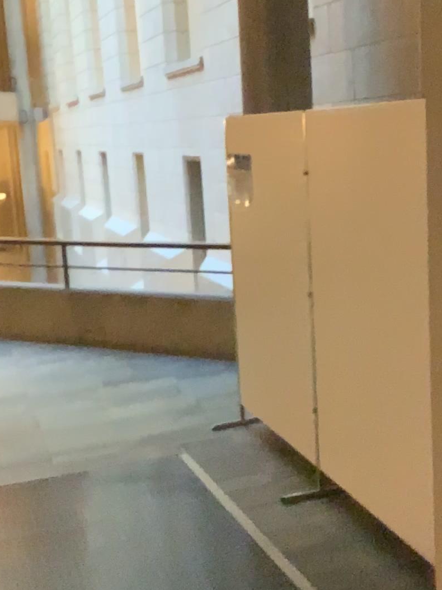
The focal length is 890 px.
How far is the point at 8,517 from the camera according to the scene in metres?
4.43

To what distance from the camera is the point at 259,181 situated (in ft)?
16.2

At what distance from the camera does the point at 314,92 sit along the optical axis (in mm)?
4298

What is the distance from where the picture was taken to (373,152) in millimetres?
3566

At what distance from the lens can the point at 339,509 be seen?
4373 millimetres

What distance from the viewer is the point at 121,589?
352 cm

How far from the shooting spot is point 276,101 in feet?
15.7

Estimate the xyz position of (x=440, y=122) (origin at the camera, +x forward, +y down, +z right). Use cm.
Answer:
(249, -49, 62)

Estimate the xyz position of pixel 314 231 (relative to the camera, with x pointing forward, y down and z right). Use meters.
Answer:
(4.41, -0.31, 0.47)

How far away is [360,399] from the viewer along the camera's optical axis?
13.1 feet

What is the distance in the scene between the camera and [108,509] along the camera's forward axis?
14.5 ft

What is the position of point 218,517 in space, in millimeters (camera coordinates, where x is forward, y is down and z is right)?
(4228, 1039, -11)
